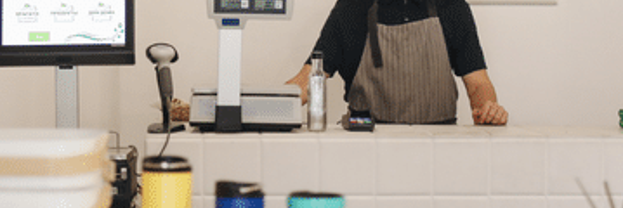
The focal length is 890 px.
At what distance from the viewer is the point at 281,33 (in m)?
3.57

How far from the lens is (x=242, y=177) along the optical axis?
6.03 feet

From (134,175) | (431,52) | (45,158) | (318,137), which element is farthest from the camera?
(431,52)

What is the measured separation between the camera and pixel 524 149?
1.88 metres

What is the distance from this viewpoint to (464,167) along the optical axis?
6.13ft

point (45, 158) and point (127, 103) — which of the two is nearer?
point (45, 158)

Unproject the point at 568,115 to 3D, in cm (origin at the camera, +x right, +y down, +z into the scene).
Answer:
(104, 5, 373)

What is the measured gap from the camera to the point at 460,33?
3.21 m

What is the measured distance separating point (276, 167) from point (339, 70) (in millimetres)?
1514

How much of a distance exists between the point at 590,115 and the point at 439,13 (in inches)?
36.3

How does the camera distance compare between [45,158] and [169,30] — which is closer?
[45,158]

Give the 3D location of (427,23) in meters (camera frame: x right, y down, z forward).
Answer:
(0.41, -0.28, 3.19)

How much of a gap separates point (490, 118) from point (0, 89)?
2010mm

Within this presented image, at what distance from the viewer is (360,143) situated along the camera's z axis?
1851 mm

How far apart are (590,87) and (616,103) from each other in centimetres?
12

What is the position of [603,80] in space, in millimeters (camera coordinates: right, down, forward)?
(1179, -94, 3735)

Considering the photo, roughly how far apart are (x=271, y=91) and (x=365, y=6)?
1.36 meters

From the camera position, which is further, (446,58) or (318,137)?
(446,58)

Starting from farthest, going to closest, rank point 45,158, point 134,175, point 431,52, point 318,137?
point 431,52
point 134,175
point 318,137
point 45,158

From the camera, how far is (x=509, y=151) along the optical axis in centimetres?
188

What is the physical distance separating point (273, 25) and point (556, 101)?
119 centimetres

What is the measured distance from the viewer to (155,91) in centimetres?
351

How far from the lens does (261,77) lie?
3.56 m
